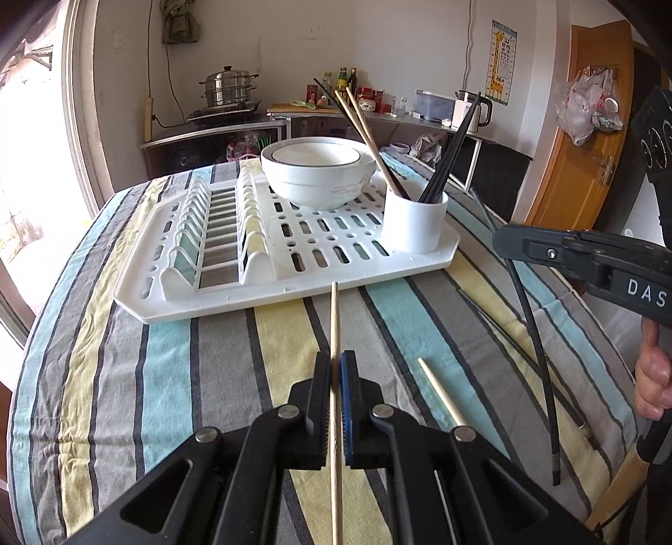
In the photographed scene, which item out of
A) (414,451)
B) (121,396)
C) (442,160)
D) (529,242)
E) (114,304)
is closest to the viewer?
(414,451)

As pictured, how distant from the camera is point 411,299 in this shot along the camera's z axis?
0.795 ft

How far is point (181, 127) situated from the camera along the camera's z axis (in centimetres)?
108.4

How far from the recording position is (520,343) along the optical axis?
207mm

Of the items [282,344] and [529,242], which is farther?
[282,344]

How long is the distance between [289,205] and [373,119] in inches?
38.61

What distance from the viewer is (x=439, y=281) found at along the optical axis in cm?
26.5

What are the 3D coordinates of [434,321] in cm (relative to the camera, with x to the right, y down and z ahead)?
(8.8, 4.3, 22.4)

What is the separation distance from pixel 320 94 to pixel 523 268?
4.892 ft

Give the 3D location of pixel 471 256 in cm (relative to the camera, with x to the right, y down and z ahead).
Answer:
(17.3, -2.3, 30.9)

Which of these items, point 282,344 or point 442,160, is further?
point 442,160

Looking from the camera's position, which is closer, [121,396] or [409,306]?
[121,396]

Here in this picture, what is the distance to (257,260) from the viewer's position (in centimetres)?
21.9

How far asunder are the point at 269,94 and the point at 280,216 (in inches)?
55.24

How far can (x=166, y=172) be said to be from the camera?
45.45 inches

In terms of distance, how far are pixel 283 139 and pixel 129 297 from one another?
1.121 m

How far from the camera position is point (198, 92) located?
3.822 feet

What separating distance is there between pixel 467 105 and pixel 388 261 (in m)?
1.308

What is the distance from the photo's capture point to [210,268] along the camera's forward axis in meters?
0.247

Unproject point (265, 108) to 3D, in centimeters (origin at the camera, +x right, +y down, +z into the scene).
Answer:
(-41.2, -98.5, 132.7)

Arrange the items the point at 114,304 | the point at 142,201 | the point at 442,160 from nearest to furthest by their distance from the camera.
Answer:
the point at 114,304
the point at 442,160
the point at 142,201

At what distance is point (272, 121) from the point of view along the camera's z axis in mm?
1017

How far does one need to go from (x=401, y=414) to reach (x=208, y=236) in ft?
0.976
